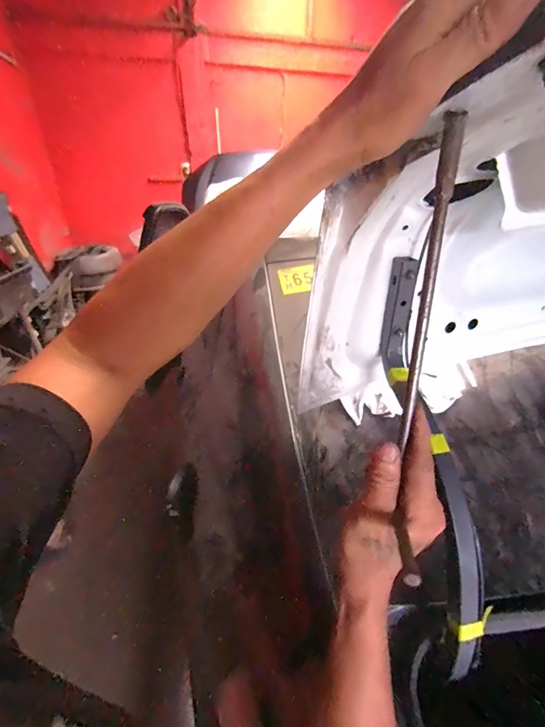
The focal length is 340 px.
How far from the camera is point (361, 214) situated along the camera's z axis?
34.7 cm

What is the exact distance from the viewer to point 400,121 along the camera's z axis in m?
0.218

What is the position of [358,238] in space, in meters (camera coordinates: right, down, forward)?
(0.094, -0.136, 0.367)

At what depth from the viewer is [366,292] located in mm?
402

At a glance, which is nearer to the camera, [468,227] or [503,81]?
[503,81]

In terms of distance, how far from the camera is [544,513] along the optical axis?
1.521ft

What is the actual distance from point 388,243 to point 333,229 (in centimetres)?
6.2

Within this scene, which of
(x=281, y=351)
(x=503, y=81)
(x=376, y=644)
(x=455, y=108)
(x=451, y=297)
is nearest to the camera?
(x=503, y=81)

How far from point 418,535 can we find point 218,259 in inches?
10.25

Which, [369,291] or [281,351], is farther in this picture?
[281,351]

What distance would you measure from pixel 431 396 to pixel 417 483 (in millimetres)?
339

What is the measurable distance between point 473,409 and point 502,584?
24.3 centimetres

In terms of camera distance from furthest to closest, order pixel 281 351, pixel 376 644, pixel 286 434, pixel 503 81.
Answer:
1. pixel 281 351
2. pixel 286 434
3. pixel 376 644
4. pixel 503 81

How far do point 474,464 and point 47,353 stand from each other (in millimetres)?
553

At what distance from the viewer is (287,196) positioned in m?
0.251

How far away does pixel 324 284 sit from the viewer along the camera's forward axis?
39.5 centimetres

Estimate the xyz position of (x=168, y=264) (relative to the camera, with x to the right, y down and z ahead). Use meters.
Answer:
(-0.080, -0.076, 0.258)

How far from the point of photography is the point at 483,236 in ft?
1.350

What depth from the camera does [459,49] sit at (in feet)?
0.608

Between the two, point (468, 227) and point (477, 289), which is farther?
point (477, 289)

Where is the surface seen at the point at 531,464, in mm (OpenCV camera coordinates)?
(393, 152, 511)

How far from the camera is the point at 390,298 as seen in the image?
401mm

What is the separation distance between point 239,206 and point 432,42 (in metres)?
0.145
